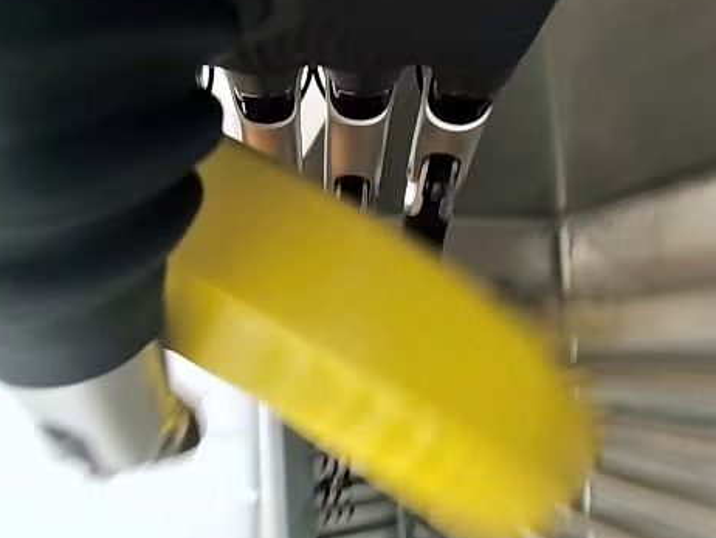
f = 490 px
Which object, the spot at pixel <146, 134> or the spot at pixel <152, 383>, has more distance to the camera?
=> The spot at pixel <152, 383>.
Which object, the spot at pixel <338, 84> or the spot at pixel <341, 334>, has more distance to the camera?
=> The spot at pixel <338, 84>.
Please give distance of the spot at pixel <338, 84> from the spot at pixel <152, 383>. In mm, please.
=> Roughly 84 mm.
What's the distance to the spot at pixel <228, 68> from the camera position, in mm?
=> Roughly 96 mm.
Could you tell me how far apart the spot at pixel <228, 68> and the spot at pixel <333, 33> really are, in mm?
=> Roughly 26 mm.
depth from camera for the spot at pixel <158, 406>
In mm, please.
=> Roughly 93 mm.
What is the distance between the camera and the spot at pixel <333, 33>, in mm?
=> Roughly 83 mm.
